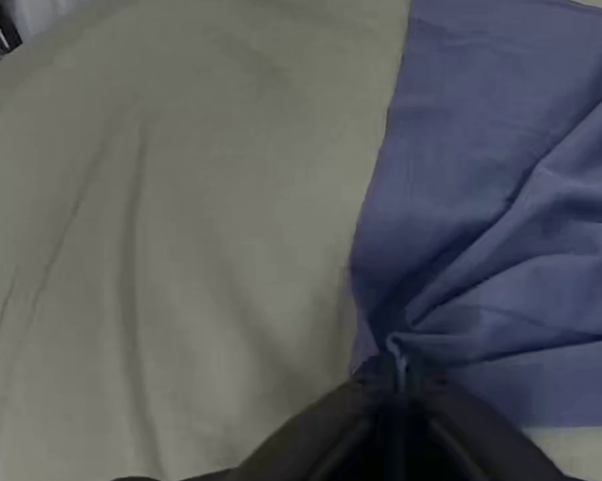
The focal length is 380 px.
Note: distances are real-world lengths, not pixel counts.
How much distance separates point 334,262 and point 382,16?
0.263 metres

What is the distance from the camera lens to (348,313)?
0.138 metres

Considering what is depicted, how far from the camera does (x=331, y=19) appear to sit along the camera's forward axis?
0.303 metres

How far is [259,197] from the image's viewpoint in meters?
0.179

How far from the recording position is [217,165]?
0.199 m

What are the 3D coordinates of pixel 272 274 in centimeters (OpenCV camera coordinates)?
(-1.2, 1.4, 15.3)

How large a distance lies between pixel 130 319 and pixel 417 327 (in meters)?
0.116

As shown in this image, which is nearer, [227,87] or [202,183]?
[202,183]

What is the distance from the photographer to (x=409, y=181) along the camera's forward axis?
6.41 inches

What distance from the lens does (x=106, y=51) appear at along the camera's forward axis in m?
0.348

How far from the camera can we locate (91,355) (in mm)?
144

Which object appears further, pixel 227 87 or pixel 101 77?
pixel 101 77

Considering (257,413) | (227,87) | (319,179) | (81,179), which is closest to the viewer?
(257,413)

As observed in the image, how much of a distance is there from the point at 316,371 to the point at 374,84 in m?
0.180

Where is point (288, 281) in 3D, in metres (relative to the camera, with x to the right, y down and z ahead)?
(-0.005, 0.016, 0.150)

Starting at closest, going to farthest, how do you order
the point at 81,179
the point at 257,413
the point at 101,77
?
the point at 257,413 < the point at 81,179 < the point at 101,77

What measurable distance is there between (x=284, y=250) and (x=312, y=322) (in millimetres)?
35

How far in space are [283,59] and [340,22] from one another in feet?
0.270

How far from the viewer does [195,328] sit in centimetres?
14.5

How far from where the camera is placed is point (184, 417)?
124mm

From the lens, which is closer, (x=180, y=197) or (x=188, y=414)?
(x=188, y=414)

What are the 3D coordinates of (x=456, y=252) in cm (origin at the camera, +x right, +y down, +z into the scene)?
(6.3, 0.5, 14.4)

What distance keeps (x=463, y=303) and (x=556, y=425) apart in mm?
60
